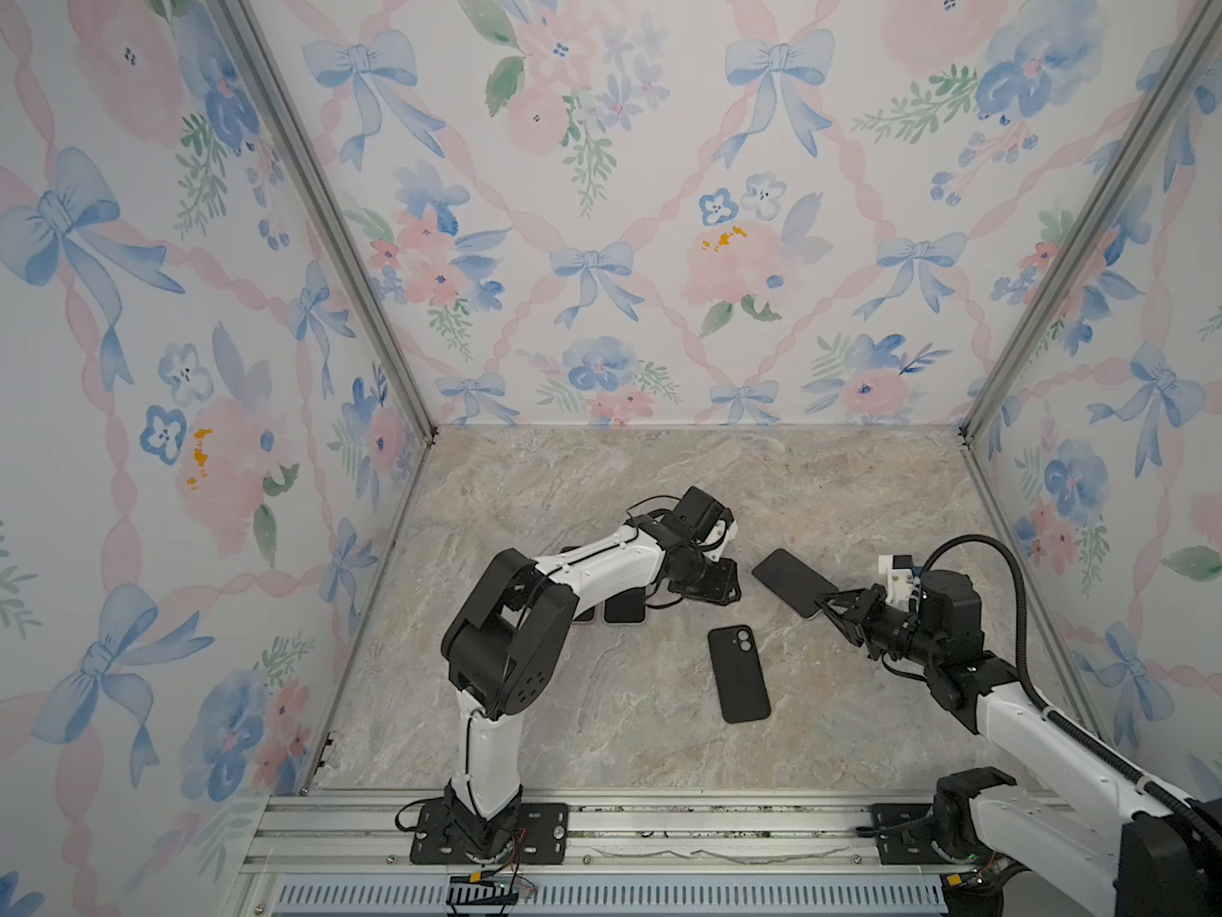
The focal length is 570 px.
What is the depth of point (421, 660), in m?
0.912
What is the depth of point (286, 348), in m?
0.830
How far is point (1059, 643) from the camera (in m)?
0.983
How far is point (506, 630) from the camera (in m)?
0.539
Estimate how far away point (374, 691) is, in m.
0.883
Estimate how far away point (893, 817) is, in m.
0.766
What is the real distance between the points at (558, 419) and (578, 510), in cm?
25.5
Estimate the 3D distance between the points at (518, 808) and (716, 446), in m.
0.759
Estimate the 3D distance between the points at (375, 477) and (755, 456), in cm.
74.6
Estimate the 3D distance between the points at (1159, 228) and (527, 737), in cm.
115.8
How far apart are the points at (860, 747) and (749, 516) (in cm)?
43.8
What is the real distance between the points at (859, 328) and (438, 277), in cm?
77.2
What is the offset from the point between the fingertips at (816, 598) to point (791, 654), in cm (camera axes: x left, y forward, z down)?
2.0, 7.7, 10.5
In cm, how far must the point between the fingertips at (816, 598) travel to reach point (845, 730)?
20.3
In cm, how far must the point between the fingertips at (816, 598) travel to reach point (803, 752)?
22.1
